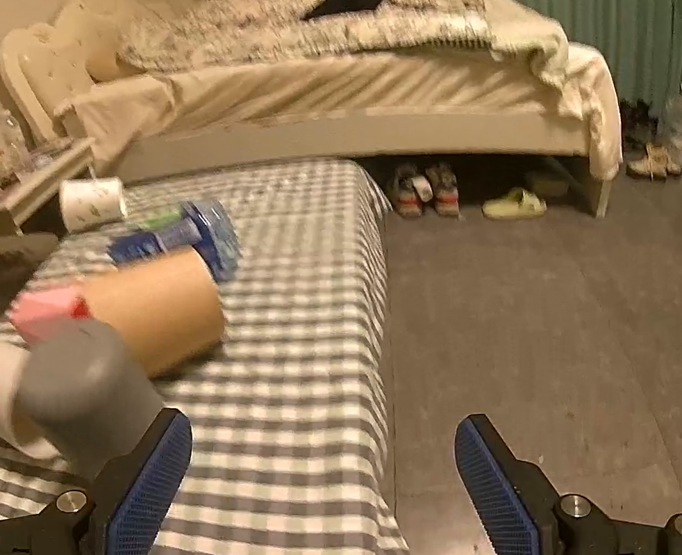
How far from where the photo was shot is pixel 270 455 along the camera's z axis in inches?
9.20

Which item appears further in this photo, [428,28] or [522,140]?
[522,140]

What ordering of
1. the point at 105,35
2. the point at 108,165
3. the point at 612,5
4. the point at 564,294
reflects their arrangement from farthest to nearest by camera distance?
the point at 612,5, the point at 105,35, the point at 108,165, the point at 564,294

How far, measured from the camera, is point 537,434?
2.454 ft

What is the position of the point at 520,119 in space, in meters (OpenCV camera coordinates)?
(0.560, -0.495, 1.192)

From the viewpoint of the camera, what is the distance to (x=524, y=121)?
1.195 meters

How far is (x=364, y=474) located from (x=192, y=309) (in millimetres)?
146

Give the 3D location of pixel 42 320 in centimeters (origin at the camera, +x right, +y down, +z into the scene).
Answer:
(-23.8, 3.1, 28.1)

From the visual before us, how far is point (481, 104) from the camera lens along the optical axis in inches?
47.25

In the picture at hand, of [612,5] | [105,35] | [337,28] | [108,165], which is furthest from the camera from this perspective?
[612,5]

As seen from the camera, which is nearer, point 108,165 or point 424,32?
point 424,32

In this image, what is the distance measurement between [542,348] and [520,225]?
572 mm

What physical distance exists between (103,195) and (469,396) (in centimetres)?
76.6

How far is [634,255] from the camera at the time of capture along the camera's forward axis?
46.83 inches

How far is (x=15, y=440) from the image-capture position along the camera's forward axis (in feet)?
0.650

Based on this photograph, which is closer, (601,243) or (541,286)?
(541,286)

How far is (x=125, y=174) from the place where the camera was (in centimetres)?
134.1

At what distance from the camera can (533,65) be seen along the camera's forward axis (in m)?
1.091

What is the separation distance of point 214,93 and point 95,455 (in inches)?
49.85

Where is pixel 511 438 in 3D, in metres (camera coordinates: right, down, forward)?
(0.337, 0.310, 0.751)

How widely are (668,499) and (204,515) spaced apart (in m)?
0.846

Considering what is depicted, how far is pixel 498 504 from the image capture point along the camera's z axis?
3.14 inches

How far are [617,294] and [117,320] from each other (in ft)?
4.059
